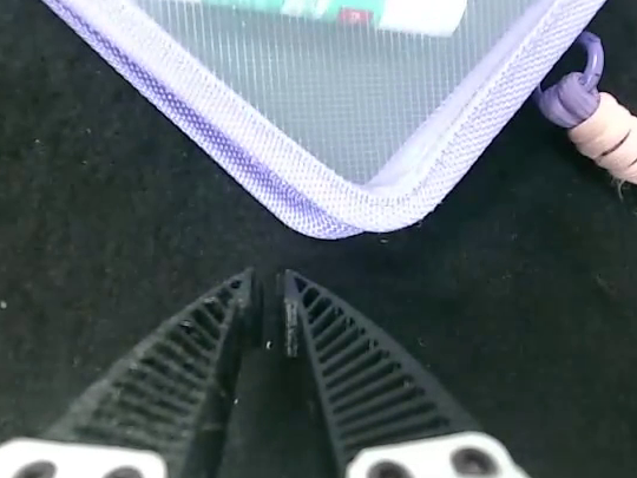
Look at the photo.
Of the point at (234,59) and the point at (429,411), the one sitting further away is the point at (234,59).
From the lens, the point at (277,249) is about 6.7 inches away.
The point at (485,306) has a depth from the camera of 7.0 inches.
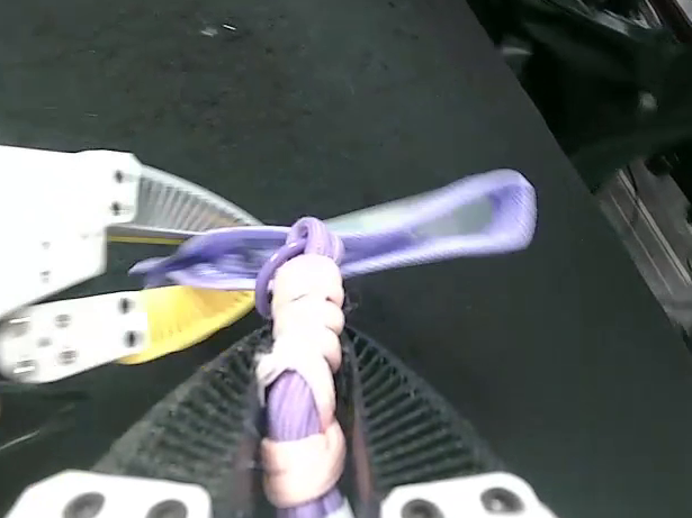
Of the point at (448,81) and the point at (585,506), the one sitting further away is the point at (448,81).
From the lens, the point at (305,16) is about 17.5 inches away.
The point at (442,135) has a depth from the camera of 17.9 inches.
